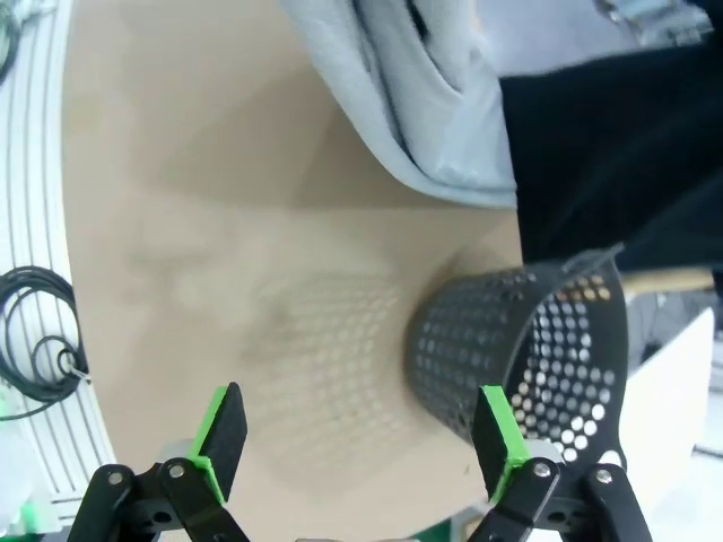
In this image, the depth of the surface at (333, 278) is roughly 462 millimetres.
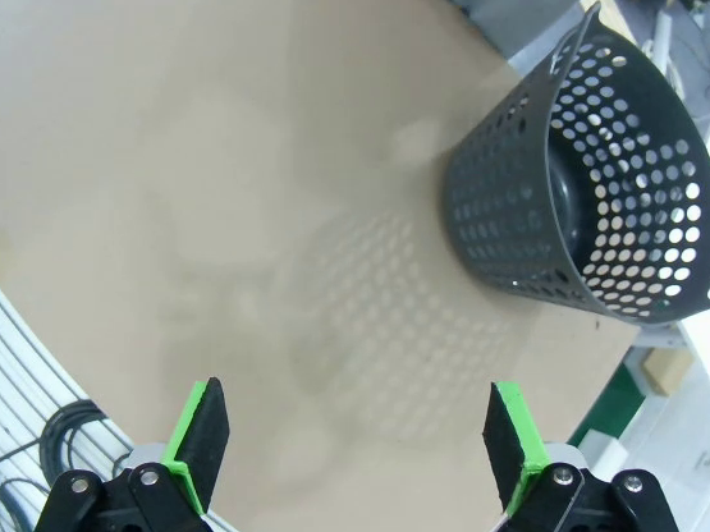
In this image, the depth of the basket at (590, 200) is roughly 513 millimetres.
